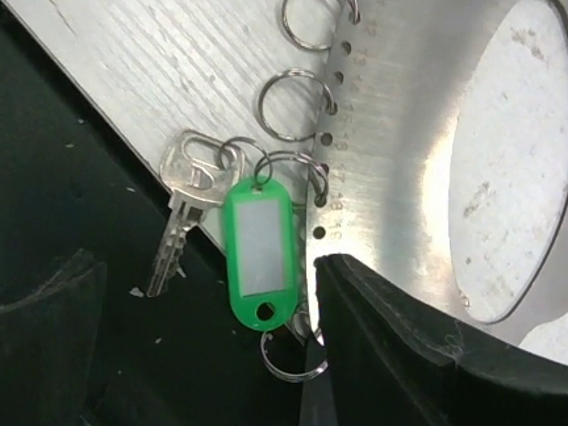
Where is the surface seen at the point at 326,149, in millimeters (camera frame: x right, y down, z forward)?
(13, -21, 187)

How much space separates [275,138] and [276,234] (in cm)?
3.1

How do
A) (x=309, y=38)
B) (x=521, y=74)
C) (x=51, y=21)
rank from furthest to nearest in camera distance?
(x=521, y=74) > (x=309, y=38) > (x=51, y=21)

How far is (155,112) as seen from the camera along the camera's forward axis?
171 millimetres

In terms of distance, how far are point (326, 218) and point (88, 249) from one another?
76mm

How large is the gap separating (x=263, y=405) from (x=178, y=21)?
12.6 centimetres

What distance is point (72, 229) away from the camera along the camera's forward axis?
167mm

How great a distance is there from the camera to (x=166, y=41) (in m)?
0.17

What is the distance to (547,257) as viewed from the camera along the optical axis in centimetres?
21.5

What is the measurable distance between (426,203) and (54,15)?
0.439ft

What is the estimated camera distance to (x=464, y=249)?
0.675 feet

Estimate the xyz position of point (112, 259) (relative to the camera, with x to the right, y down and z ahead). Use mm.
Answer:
(-53, 14, 172)

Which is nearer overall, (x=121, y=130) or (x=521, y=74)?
(x=121, y=130)

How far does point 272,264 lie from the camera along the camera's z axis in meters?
0.18

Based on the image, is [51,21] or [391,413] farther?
[51,21]

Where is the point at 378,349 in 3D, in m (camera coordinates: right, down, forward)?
(0.015, 0.022, 0.094)

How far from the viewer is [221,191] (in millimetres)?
178

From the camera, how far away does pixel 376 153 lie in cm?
19.3

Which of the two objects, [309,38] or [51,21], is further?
[309,38]

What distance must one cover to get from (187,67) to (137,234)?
0.05 meters

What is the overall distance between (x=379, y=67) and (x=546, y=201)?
0.08 metres

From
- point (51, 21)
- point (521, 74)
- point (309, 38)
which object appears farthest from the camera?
point (521, 74)

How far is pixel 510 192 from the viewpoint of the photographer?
0.685 ft
